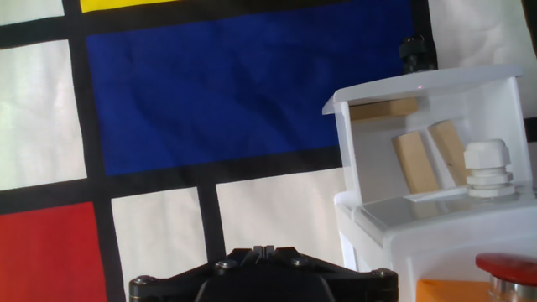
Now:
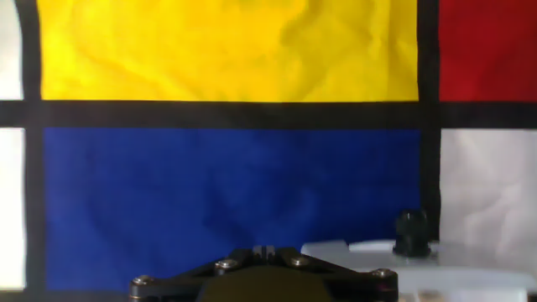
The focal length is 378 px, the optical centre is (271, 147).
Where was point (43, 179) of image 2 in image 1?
[91, 79]
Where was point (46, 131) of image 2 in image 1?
[90, 38]
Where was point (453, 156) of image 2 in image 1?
[440, 11]
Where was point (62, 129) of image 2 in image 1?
[103, 35]
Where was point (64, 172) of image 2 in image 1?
[109, 71]
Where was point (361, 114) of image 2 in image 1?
out of view
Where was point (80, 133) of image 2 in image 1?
[119, 36]
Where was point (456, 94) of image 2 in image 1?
out of view
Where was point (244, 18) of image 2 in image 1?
out of view
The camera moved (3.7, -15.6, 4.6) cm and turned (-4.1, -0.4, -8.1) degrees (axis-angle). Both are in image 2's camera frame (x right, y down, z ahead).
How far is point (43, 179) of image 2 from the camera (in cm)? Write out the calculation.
In image 1: (91, 79)
Lens distortion: small
With the camera's turn undone = (91, 79) rotated by (4.1, 0.4, 8.1) degrees = (104, 26)
Disparity in y = 26 − 179 = -153 px
Pixels from centre = 26 − 147 = -121 px
Depth = (focal length × move down − pixels from centre × move ahead) / disparity = (378 × (-15.6) − (-121) × 4.6) / (-153) = (-5896.8 − (-556.6)) / (-153) = -5340.2 / (-153) = 34.9 cm
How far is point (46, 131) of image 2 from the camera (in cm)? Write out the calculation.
In image 1: (90, 38)
Lens distortion: small
With the camera's turn undone = (90, 38) rotated by (4.1, 0.4, 8.1) degrees = (108, -17)
Disparity in y = -17 − 131 = -148 px
Pixels from centre = -17 − 147 = -164 px
Depth = (focal length × move down − pixels from centre × move ahead) / disparity = (378 × (-15.6) − (-164) × 4.6) / (-148) = (-5896.8 − (-754.4)) / (-148) = -5142.4 / (-148) = 34.7 cm
